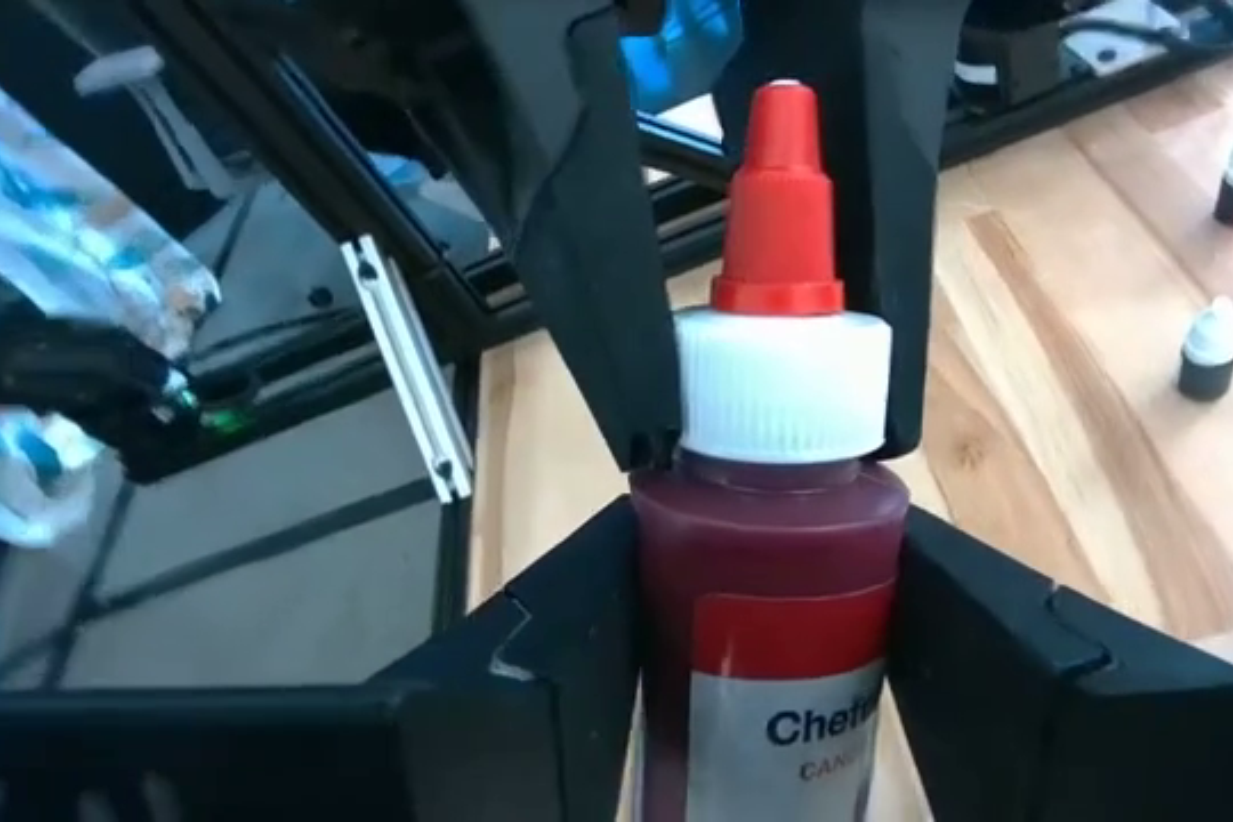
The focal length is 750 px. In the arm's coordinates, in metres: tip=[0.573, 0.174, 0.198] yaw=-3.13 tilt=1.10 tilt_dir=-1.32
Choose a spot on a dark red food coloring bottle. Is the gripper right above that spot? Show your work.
Dark red food coloring bottle: at (770, 569)
Going straight down, the gripper lands at: (773, 536)
Gap right in the picture: about 0.007 m
Gap up in the picture: about -0.017 m
Picture right, in the arm's axes = (cos(yaw), sin(yaw)) = (cos(-3.13), sin(-3.13)) = (-1.000, -0.012)
Picture up, in the arm's axes = (-sin(yaw), cos(yaw)) = (0.012, -1.000)
Move = gap right * picture right + gap up * picture up = 0.007 * (-1.000, -0.012) + (-0.017) * (0.012, -1.000) = (-0.007, 0.017) m
New position = tip + move = (0.573, 0.174) + (-0.007, 0.017) = (0.566, 0.191) m
Distance to move = sqrt((-0.007)^2 + 0.017^2) = 0.018 m
Lined up (within 0.02 m)? 0.018 < 0.02, so yes
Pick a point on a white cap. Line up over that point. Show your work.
White cap: at (708, 409)
Going straight down, the gripper lands at: (773, 536)
Gap right in the picture: about 0.005 m, ignoring height (the point only appears left of the landing spot because of the viewpoint)
Gap up in the picture: about -0.003 m
Picture right, in the arm's axes = (cos(yaw), sin(yaw)) = (cos(-3.13), sin(-3.13)) = (-1.000, -0.012)
Picture up, in the arm's axes = (-sin(yaw), cos(yaw)) = (0.012, -1.000)
Move = gap right * picture right + gap up * picture up = 0.005 * (-1.000, -0.012) + (-0.003) * (0.012, -1.000) = (-0.005, 0.003) m
New position = tip + move = (0.573, 0.174) + (-0.005, 0.003) = (0.568, 0.177) m
Distance to move = sqrt((-0.005)^2 + 0.003^2) = 0.006 m
Already lined up (within 0.02 m)? 0.006 < 0.02, so yes
